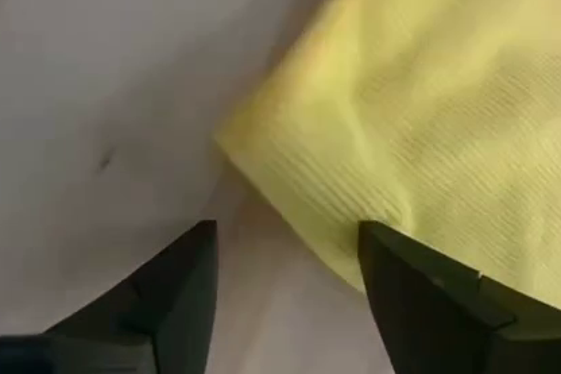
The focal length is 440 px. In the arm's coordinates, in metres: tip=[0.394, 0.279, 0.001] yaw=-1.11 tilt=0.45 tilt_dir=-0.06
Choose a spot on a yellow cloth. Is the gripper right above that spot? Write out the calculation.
Yellow cloth: pixel (468, 114)
Going straight down, the gripper lands at: (293, 237)
Gap right in the picture ≈ 0.053 m
Gap up in the picture ≈ 0.035 m
Picture right, in the arm's axes = (cos(yaw), sin(yaw)) = (cos(-1.11), sin(-1.11)) = (0.445, -0.896)
Picture up, in the arm's axes = (-sin(yaw), cos(yaw)) = (0.896, 0.445)
Move = gap right · picture right + gap up · picture up = 0.053 · (0.445, -0.896) + 0.035 · (0.896, 0.445) = (0.055, -0.032) m
Goal = tip + move = (0.394, 0.279) + (0.055, -0.032) = (0.449, 0.247) m
Length of the move = √(0.055² + (-0.032)²) = 0.064 m
Lined up (within 0.02 m)? 0.064 ≥ 0.02, so no
